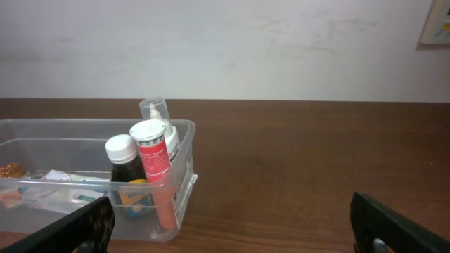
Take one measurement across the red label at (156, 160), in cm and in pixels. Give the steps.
Actual size ≈ 2.6 cm
Edges: (142, 164), (168, 158)
Apparent size = sqrt((168 - 142)^2 + (164 - 158)^2) = 27 px
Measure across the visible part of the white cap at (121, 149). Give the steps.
Actual size ≈ 3.3 cm
Edges: (117, 136), (126, 162)
Apparent size = sqrt((126 - 117)^2 + (162 - 136)^2) = 28 px
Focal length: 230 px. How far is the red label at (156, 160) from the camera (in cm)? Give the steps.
Distance from the camera = focal length * actual size / apparent size = 230 * 2.6 / 27 = 22.1 cm
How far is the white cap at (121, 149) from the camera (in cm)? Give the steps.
Distance from the camera = focal length * actual size / apparent size = 230 * 3.3 / 28 = 27.1 cm
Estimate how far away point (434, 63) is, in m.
0.536
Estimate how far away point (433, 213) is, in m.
0.285
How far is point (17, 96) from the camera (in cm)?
72.8
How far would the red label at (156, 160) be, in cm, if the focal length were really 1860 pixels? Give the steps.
Distance from the camera = focal length * actual size / apparent size = 1860 * 2.6 / 27 = 179.1 cm
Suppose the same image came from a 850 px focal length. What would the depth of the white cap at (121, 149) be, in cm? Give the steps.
Distance from the camera = focal length * actual size / apparent size = 850 * 3.3 / 28 = 100.2 cm
